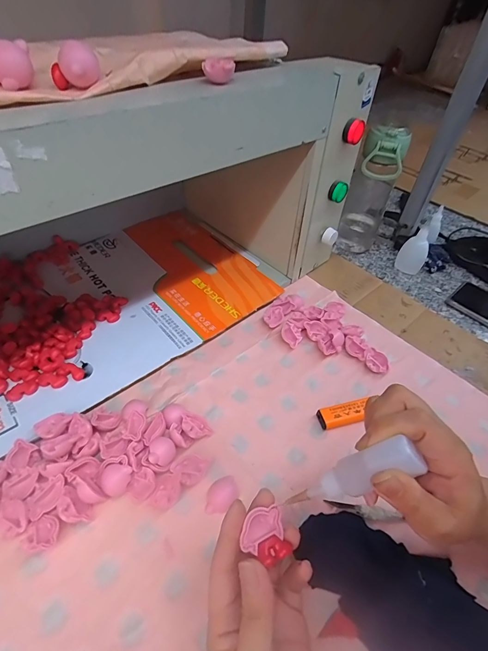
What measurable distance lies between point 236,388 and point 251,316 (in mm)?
116

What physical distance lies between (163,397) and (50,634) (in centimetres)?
21.0

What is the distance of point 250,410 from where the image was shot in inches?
15.47

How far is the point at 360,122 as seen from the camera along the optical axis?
40.4 cm

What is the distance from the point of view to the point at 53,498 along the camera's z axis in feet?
1.011

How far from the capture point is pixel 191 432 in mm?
354

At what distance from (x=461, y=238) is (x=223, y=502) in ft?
2.147

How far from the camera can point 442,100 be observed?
1197mm

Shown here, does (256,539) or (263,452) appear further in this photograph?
(263,452)

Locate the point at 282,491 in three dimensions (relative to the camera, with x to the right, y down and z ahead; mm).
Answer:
(38, 165, 337)

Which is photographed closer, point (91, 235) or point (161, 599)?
point (161, 599)

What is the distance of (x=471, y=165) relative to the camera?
2.905ft

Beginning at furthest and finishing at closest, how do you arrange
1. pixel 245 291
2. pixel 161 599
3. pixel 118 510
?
pixel 245 291
pixel 118 510
pixel 161 599

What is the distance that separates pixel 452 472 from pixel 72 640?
297 mm

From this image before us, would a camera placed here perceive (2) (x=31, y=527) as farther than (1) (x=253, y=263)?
No

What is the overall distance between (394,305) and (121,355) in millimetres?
408

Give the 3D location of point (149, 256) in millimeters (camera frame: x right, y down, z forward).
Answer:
(-157, -114, 565)

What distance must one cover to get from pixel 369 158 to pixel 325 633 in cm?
56.1

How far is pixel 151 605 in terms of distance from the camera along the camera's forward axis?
0.887ft

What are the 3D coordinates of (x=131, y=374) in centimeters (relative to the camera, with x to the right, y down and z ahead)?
(-13.3, 5.8, 40.3)

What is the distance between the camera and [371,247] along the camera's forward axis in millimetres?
642

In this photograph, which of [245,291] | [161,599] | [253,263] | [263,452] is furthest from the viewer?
[253,263]

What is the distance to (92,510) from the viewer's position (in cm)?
30.8
